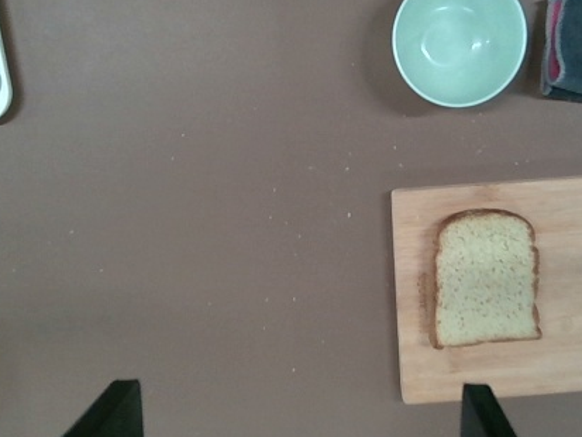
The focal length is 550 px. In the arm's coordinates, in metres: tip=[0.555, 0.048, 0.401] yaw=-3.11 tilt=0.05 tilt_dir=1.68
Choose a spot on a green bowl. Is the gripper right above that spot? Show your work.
Green bowl: at (460, 27)
Where the gripper would land: (326, 189)
Gap right in the picture: about 0.130 m
Gap up in the picture: about 0.158 m
Picture right, in the arm's axes = (cos(yaw), sin(yaw)) = (cos(-3.11), sin(-3.11)) = (-1.000, -0.032)
Picture up, in the arm's axes = (-sin(yaw), cos(yaw)) = (0.032, -1.000)
Move = gap right * picture right + gap up * picture up = 0.130 * (-1.000, -0.032) + 0.158 * (0.032, -1.000) = (-0.125, -0.162) m
New position = tip + move = (0.555, 0.048) + (-0.125, -0.162) = (0.430, -0.114) m
Length of the move = sqrt((-0.125)^2 + (-0.162)^2) = 0.205 m
Lined up (within 0.02 m)? 0.205 >= 0.02, so no
